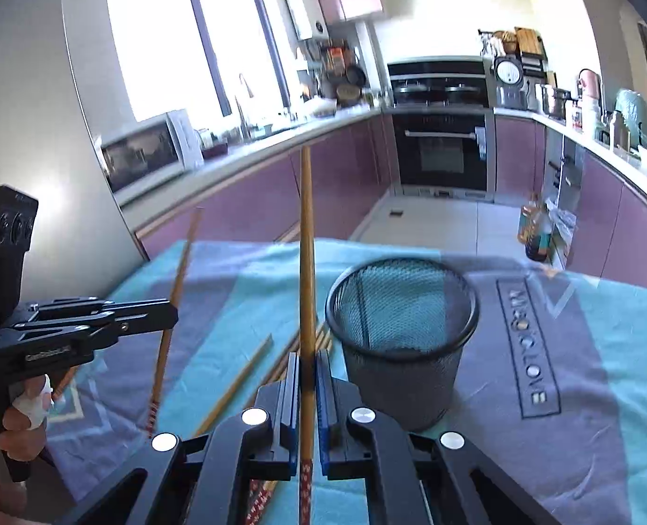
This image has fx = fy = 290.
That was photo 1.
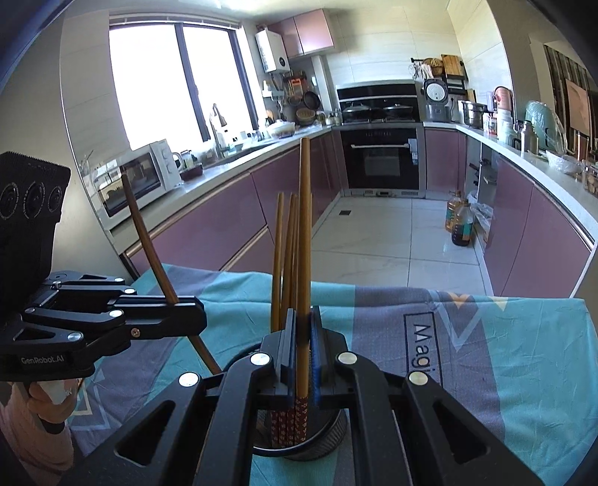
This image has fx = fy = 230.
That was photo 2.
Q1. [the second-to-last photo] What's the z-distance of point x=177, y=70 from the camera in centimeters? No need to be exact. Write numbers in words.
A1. One hundred twenty-six centimetres.

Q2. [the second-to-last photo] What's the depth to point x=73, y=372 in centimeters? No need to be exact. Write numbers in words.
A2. Twenty-eight centimetres.

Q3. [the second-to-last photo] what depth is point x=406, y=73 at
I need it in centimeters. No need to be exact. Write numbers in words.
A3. Two hundred sixteen centimetres.

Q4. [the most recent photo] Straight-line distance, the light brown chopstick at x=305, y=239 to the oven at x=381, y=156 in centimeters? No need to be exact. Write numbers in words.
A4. Two hundred twenty-eight centimetres.

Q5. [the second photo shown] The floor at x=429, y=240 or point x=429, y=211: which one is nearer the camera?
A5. The floor at x=429, y=240.

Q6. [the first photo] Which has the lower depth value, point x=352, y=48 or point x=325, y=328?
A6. Point x=325, y=328.

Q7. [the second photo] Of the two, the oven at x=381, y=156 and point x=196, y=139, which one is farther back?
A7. The oven at x=381, y=156.

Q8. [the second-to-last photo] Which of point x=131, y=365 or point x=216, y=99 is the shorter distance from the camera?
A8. Point x=131, y=365.

